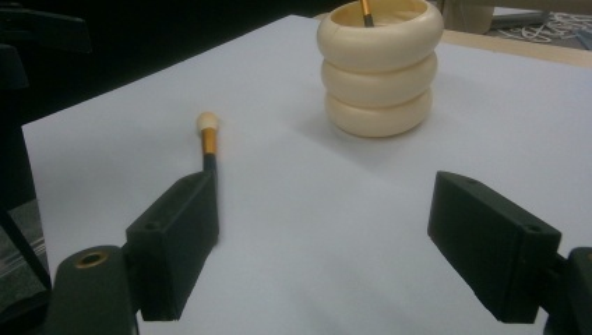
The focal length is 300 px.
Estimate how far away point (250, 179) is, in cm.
26.8
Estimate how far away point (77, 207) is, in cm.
27.7
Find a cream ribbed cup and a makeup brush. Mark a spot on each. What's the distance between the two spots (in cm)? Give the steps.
Cream ribbed cup: at (379, 69), depth ≈ 23.2 cm
Makeup brush: at (366, 17), depth ≈ 26.9 cm
Difference in the image plane ≈ 5.8 cm
Depth difference = 26.9 - 23.2 = 3.7 cm
Distance = sqrt(difference in the image plane^2 + depth difference^2) = sqrt(5.8^2 + 3.7^2) = 6.9 cm
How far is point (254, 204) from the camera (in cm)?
24.5
